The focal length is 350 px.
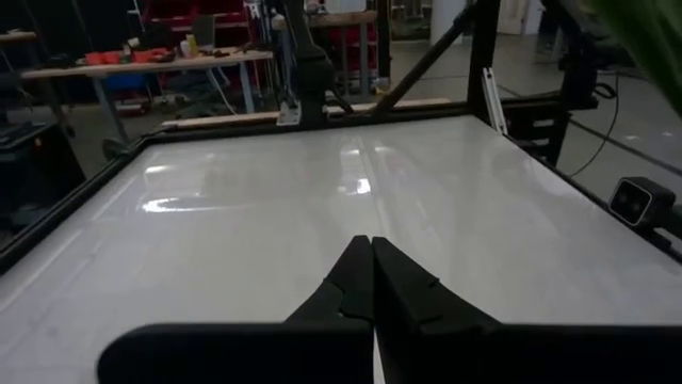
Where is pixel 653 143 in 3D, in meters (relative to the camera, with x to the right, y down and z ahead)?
(2.306, -0.386, 2.533)

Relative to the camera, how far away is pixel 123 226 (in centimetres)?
48.1

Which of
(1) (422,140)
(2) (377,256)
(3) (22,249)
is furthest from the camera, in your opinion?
(1) (422,140)

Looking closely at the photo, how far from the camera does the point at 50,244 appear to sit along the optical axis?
45.4 centimetres

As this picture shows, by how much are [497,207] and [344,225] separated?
0.668ft

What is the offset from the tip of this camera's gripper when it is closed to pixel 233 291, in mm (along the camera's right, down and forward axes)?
(-125, 82, 251)

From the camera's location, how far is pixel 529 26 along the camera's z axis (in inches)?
205.15

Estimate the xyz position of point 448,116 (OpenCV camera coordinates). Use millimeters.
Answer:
(237, -178, 780)

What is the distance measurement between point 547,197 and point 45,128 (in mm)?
2714

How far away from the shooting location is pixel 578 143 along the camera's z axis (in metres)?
2.63

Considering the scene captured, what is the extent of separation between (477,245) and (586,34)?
0.61m

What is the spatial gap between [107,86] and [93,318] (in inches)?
132.89

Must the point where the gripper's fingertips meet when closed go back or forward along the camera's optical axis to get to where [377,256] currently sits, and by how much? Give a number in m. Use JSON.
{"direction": "back", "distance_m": 0.020}

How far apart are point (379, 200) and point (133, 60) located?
2965mm

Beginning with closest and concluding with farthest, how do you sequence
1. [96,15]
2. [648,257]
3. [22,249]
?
[648,257] → [22,249] → [96,15]

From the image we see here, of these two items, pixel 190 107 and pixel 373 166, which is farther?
pixel 190 107

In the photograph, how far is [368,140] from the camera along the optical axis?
69.3 cm

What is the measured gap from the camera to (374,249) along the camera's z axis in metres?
0.10

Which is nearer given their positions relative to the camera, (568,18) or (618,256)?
(618,256)

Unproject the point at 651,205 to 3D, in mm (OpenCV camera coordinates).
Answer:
(330, 11, 364)

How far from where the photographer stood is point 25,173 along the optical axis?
195.3cm

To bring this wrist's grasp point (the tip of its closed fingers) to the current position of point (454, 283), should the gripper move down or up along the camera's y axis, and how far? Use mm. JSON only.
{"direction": "down", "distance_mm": 70}

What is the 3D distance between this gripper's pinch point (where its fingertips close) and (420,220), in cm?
34.8

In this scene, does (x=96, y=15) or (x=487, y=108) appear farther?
(x=96, y=15)

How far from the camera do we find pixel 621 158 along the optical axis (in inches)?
93.28

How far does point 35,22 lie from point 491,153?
189.89 inches

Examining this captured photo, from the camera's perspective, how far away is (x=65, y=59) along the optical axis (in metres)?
2.74
